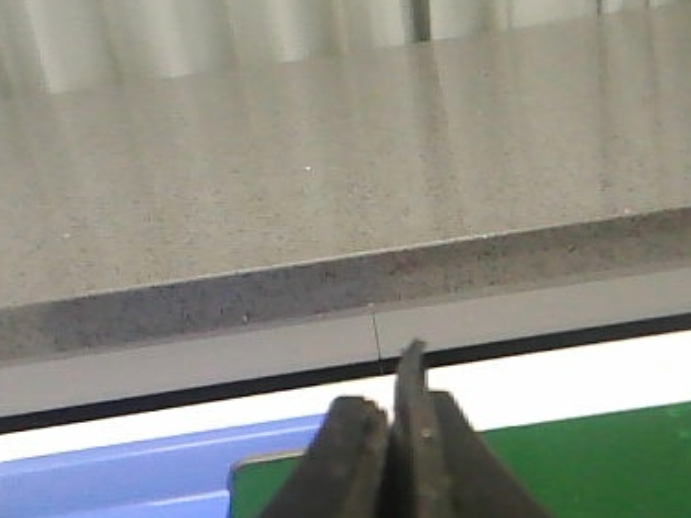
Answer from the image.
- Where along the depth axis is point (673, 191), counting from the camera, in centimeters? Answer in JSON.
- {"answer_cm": 60.2}
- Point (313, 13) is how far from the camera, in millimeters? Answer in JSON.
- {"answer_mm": 1138}
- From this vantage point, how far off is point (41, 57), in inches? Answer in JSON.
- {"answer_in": 45.3}
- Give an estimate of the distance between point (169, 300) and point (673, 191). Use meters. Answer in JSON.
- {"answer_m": 0.343}
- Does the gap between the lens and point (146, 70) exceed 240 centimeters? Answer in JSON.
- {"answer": false}
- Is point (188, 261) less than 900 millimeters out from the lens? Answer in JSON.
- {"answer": true}
